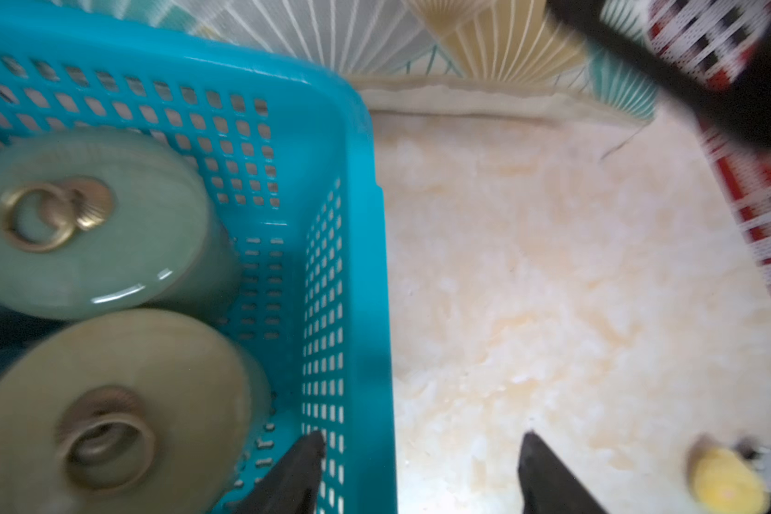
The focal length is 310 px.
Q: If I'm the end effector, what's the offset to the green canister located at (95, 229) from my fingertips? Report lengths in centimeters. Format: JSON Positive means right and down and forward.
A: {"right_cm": -12.0, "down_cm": -4.9, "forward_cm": 4.9}
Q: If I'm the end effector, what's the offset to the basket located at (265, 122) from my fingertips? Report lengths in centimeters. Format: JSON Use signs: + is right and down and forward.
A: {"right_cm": -8.2, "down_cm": -8.1, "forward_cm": 12.5}
